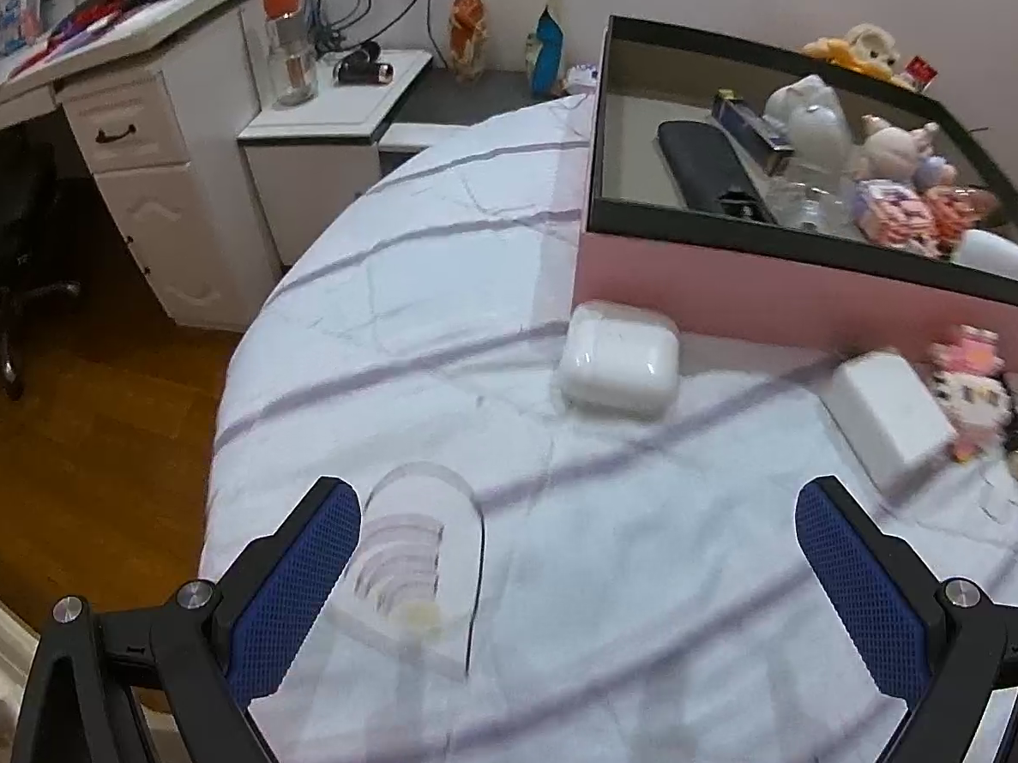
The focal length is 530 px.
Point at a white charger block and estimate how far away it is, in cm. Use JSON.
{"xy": [895, 419], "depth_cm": 17.5}
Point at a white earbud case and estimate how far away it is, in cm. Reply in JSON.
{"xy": [618, 362], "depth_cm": 18.6}
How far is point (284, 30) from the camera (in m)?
0.757
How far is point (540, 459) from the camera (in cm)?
17.4
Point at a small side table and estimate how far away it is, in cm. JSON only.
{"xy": [338, 109], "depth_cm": 86.8}
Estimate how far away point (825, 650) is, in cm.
13.5
